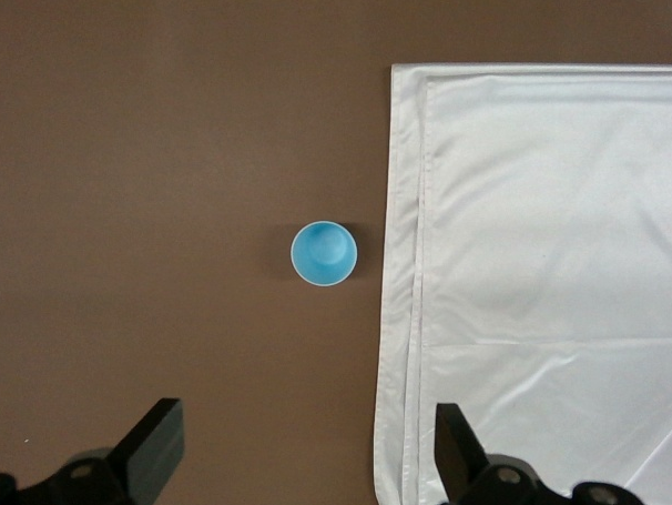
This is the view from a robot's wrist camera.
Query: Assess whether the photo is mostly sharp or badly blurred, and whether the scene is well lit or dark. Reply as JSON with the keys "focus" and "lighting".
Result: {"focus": "mostly sharp", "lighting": "well lit"}
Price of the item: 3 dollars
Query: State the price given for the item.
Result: 3 dollars
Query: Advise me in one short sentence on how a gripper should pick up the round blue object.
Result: Grip it gently by its sides or rim and lift it straight up.
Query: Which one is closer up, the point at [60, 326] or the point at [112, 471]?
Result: the point at [112, 471]
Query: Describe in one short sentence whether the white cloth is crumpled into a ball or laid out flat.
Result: The white cloth is laid out mostly flat, with some light creases.
